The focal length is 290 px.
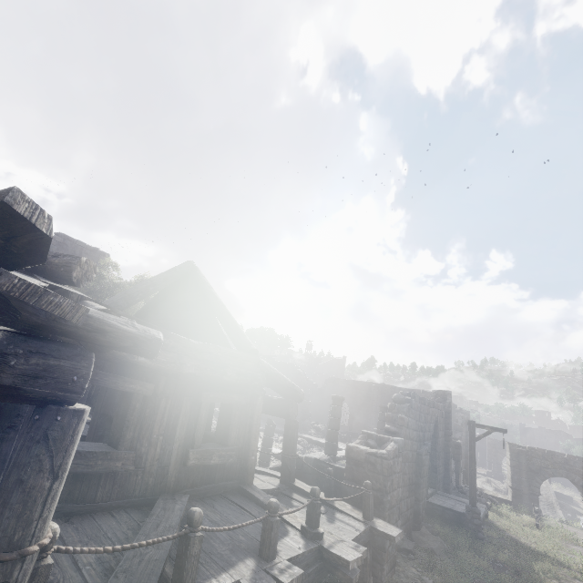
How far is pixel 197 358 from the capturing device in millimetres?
6262

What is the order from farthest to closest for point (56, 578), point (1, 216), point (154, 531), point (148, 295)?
point (148, 295), point (154, 531), point (56, 578), point (1, 216)

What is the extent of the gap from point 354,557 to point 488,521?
17.0 metres

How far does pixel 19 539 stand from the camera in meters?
2.25

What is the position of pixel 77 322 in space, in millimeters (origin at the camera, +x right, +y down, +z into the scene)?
(-1422, 209, 1940)

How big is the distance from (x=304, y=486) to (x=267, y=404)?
247cm

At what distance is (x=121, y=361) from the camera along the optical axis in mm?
5082

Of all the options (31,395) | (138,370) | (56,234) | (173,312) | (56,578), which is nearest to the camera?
(31,395)

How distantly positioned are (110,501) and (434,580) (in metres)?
9.49

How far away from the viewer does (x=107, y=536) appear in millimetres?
3988

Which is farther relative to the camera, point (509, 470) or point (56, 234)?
point (509, 470)

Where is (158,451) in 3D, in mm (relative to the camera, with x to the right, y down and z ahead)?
(-2474, 2984, 5441)

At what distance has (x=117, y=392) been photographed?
7.16 meters

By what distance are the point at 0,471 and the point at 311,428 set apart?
29762 mm

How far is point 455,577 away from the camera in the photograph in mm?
8930

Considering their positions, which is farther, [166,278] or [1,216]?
[166,278]

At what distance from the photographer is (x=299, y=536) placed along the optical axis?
17.7 ft

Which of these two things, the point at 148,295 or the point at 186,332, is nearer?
the point at 148,295

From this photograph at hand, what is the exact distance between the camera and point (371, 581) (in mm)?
6539

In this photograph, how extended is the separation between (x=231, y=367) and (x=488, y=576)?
11.2 metres

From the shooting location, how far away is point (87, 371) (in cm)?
277

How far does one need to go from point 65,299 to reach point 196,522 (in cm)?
321

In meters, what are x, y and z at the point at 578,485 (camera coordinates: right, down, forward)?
(24.91, 16.78, 25.27)
